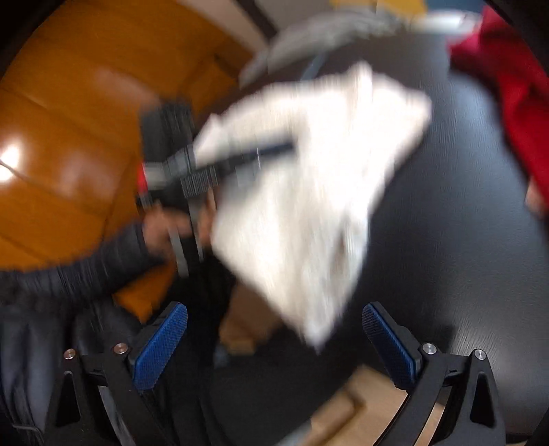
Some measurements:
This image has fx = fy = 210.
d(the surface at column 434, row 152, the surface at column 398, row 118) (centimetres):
6
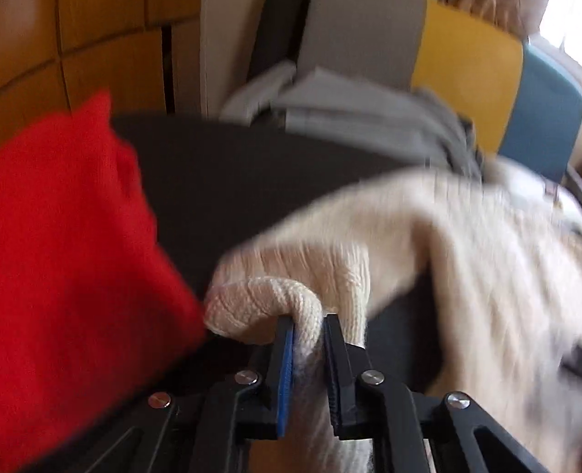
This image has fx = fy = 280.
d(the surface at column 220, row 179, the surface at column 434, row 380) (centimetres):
30
